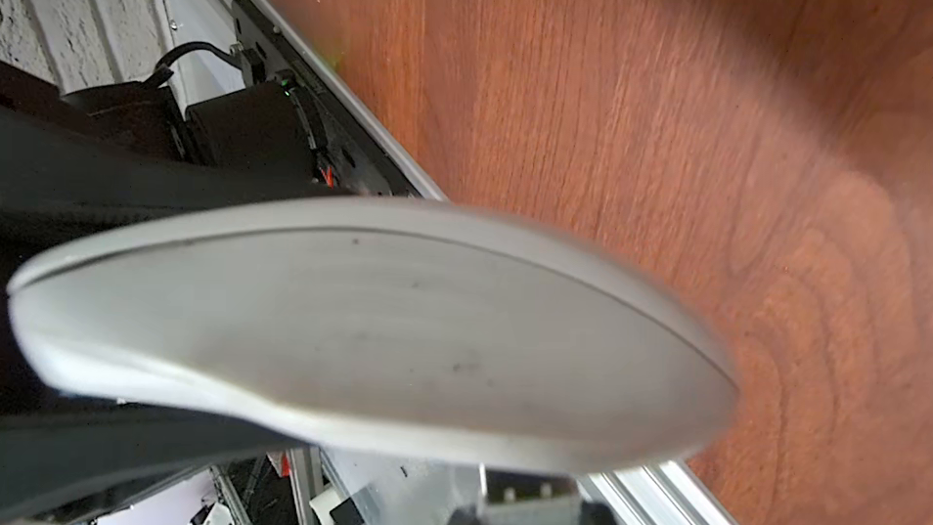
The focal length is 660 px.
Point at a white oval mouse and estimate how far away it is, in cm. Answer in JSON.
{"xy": [404, 327], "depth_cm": 8.2}
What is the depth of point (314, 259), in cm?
8.6
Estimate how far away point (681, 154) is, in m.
0.189
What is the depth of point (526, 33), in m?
0.225
